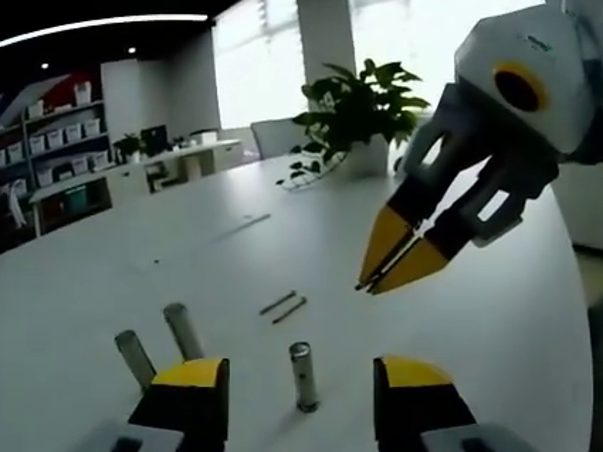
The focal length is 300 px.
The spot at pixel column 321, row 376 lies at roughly 8.8 inches from the camera.
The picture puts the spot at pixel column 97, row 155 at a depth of 155.7 inches.
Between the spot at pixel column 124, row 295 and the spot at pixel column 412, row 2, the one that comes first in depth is the spot at pixel column 124, row 295.
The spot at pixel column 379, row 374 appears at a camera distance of 4.0 inches.
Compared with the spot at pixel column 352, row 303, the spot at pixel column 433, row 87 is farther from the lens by 74.5 inches.
